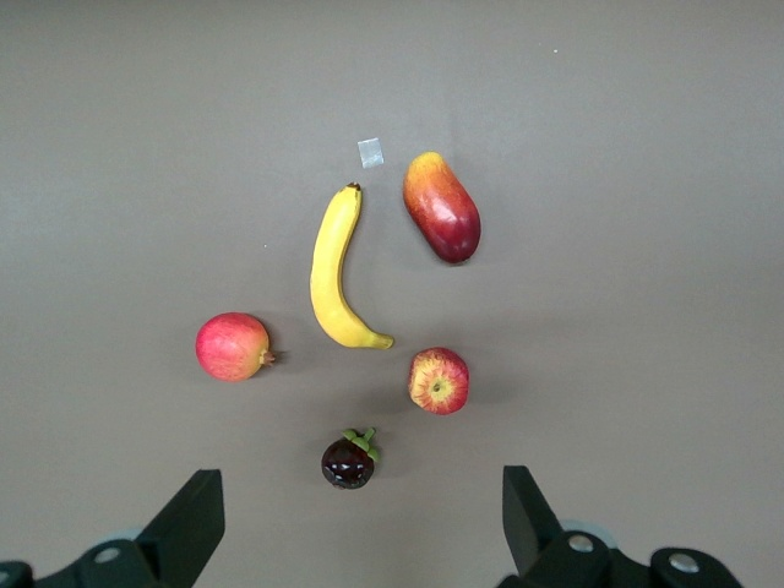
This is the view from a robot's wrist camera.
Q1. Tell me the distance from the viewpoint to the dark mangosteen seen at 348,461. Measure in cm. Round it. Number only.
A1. 54

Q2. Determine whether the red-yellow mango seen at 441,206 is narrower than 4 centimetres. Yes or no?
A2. No

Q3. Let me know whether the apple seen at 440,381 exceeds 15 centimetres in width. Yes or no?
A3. No

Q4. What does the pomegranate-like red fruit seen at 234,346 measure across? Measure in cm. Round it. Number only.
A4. 8

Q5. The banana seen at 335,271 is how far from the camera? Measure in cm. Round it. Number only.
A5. 52

